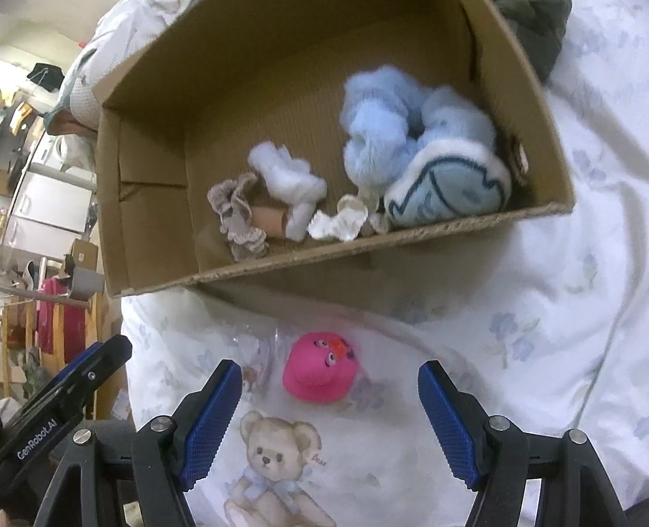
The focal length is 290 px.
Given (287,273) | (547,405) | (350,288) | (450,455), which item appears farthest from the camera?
(287,273)

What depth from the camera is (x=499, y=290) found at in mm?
146

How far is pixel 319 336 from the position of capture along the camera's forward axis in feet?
0.560

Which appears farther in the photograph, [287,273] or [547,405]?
[287,273]

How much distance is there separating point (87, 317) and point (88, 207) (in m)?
1.501

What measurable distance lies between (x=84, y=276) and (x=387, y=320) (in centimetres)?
196.2

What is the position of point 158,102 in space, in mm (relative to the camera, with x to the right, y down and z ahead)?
(-161, -161, 222)

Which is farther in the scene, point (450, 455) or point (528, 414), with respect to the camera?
point (528, 414)

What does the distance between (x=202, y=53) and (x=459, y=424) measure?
281mm

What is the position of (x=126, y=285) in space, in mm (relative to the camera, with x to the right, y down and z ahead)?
(-165, 15, 203)

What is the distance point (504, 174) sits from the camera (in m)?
0.103

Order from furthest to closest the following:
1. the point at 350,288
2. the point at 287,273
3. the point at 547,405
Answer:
the point at 287,273 → the point at 350,288 → the point at 547,405

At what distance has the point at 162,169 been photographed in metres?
0.251

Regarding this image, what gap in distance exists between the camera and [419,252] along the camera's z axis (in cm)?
17.3

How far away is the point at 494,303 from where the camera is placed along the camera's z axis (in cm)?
14.6

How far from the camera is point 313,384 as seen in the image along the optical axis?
158mm

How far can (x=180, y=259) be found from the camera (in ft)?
0.857

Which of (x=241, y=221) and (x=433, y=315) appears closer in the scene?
(x=433, y=315)

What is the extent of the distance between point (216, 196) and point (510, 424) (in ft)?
0.846

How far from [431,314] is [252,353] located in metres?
0.128

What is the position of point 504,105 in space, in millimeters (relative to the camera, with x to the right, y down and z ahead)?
(82, -76, 104)

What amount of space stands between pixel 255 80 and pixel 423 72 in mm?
150

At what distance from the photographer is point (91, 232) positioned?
195.5 centimetres
